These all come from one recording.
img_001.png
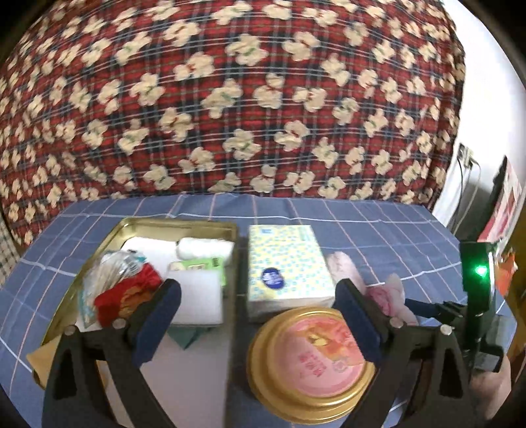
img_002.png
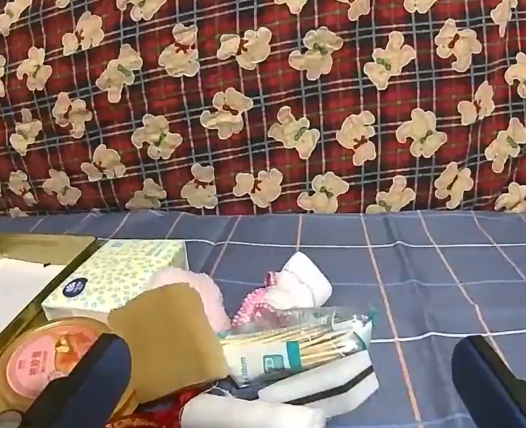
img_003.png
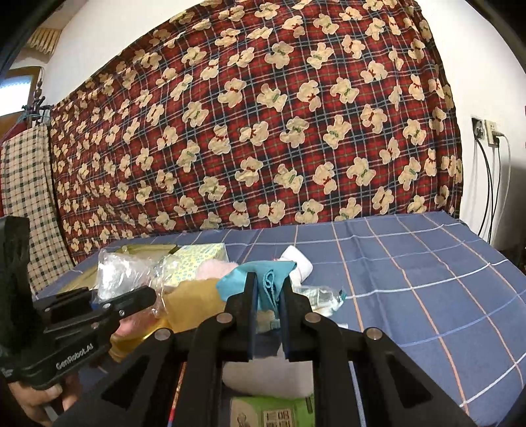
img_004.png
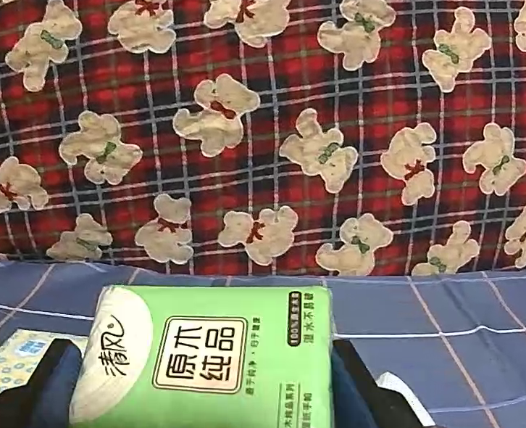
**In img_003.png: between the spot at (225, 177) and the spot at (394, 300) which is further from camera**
The spot at (225, 177)

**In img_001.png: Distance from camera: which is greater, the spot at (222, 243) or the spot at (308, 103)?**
The spot at (308, 103)

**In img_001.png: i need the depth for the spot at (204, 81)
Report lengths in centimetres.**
30.0 cm

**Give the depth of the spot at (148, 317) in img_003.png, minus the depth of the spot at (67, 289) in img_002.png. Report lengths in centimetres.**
-15.0 cm

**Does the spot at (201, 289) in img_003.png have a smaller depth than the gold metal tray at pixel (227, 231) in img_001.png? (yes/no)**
Yes

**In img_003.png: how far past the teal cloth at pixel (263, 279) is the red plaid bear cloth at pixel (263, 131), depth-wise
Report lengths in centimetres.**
33.9 cm

